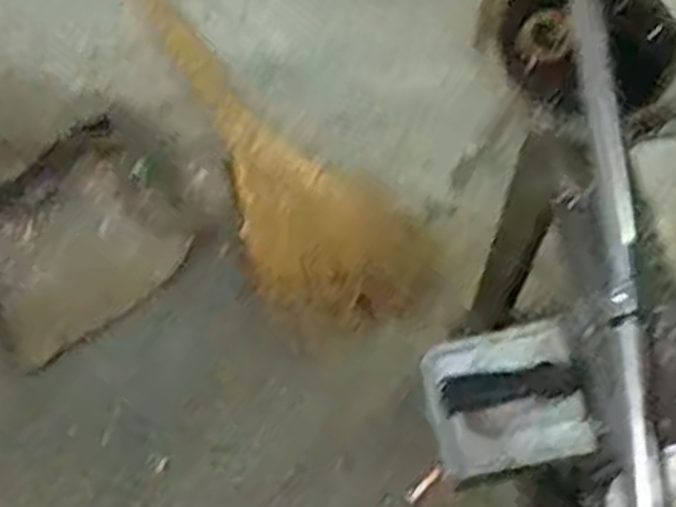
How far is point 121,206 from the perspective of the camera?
146.8 cm

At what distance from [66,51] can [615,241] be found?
4.664 feet

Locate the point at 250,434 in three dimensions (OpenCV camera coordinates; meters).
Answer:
(-0.121, 0.250, 1.322)

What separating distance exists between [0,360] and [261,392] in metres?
0.38

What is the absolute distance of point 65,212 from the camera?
4.766 feet

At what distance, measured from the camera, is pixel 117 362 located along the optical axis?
4.469 feet

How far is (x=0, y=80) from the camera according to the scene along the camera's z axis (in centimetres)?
151.7

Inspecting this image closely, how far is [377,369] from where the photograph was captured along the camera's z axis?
4.340ft

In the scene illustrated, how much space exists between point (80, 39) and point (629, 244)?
142.0 centimetres

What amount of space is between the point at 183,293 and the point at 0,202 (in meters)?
0.31

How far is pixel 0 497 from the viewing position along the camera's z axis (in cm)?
129.7

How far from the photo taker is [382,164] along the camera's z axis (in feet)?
4.74

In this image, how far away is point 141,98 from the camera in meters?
1.52

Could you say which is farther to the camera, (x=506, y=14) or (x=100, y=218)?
(x=100, y=218)

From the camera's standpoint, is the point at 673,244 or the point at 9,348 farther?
the point at 9,348

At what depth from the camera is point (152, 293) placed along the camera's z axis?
4.601 feet

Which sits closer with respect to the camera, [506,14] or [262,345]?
[506,14]

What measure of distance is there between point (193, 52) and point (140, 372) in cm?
54.1

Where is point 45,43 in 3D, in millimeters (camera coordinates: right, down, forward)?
(-505, -361, 1662)

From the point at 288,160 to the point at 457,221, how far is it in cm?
26.2

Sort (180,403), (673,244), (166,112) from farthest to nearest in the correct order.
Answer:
(166,112), (180,403), (673,244)

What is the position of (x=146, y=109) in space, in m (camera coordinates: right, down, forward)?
(-0.302, -0.226, 1.518)

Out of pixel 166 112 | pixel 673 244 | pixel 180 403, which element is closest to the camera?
pixel 673 244
